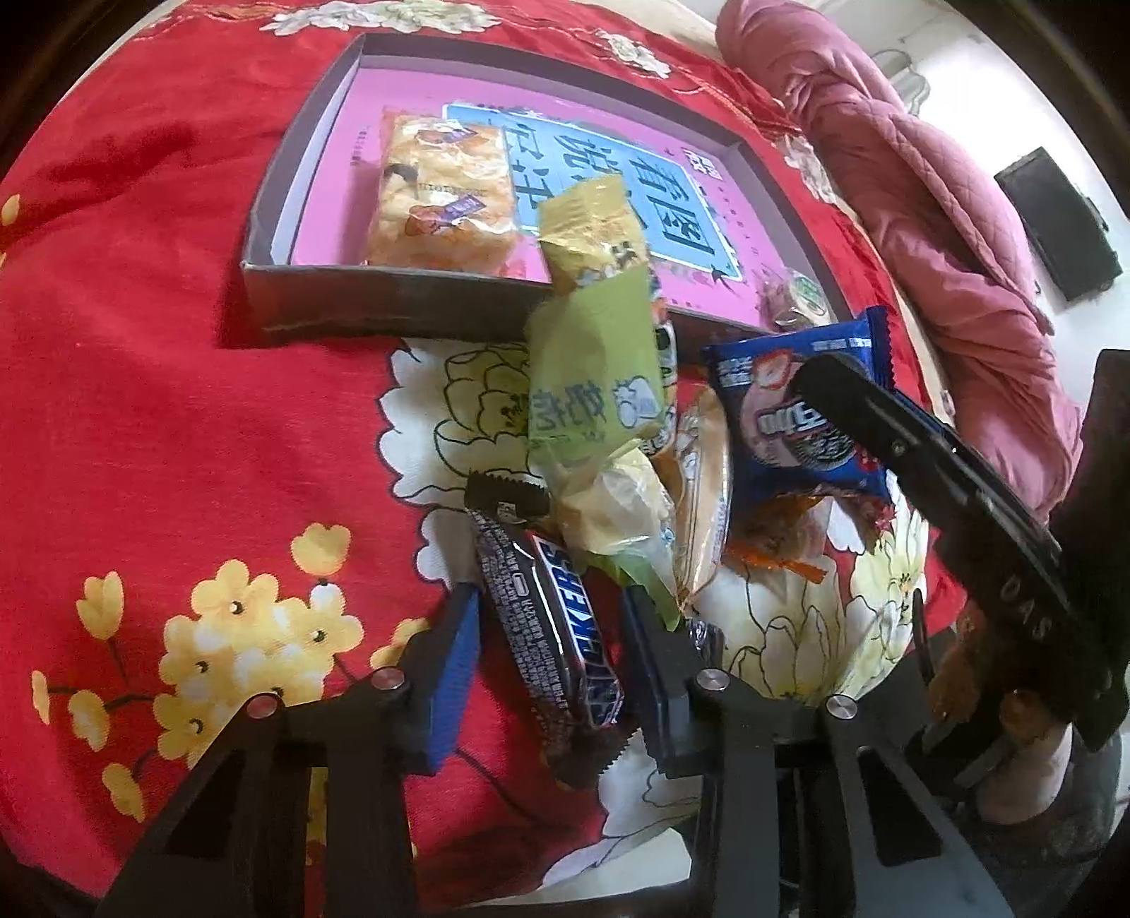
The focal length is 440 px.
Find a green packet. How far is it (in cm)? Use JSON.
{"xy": [594, 361], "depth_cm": 10.0}
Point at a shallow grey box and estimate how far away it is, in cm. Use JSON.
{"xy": [296, 301], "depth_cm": 9.8}
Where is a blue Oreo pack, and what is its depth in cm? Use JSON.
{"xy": [786, 450], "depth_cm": 13.5}
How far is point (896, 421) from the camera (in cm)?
9.8
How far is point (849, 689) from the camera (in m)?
0.185
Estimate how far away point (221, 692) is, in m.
0.074
